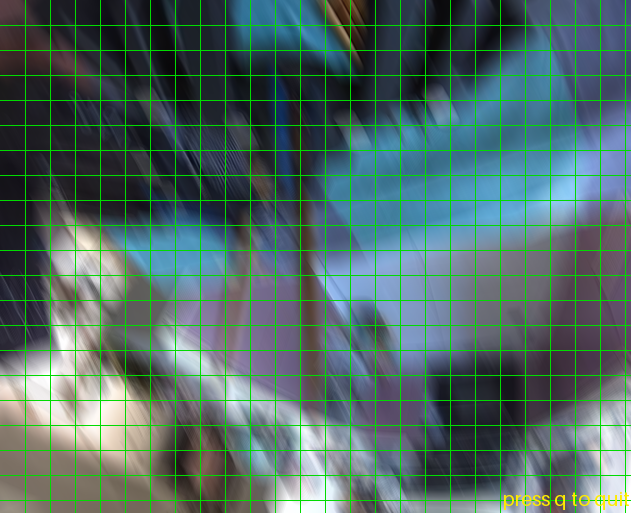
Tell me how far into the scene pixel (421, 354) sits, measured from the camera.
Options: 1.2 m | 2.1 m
2.1 m
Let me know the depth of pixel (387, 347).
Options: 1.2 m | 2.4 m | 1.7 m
1.7 m
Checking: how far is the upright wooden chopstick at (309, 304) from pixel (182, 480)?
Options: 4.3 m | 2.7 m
4.3 m
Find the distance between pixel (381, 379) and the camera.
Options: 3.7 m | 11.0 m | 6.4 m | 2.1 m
2.1 m
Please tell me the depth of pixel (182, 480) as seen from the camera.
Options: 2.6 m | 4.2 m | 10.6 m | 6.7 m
2.6 m
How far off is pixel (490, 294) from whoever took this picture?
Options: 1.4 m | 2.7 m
1.4 m
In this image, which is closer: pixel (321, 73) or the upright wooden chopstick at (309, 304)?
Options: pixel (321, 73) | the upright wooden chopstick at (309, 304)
pixel (321, 73)
